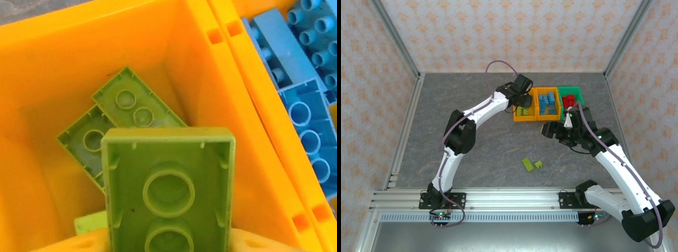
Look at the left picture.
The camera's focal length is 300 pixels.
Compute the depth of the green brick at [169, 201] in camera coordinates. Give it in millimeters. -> About 80 millimeters
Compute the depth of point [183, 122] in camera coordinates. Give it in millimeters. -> About 189 millimeters
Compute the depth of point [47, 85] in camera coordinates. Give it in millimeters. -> About 166 millimeters
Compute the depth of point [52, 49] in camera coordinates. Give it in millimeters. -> About 136 millimeters
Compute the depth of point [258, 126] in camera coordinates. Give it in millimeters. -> About 129 millimeters
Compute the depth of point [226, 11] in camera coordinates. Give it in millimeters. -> About 138 millimeters
